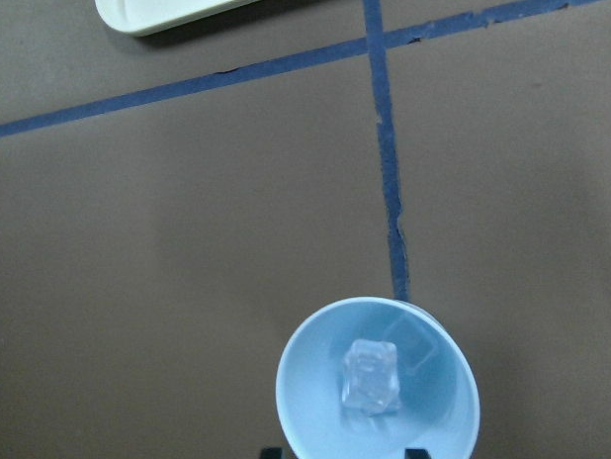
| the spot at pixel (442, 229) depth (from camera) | 9.7 in. |
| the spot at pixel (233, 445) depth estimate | 11.0 in. |
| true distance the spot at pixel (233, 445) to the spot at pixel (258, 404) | 1.2 in. |
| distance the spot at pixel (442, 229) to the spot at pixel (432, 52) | 3.8 in. |
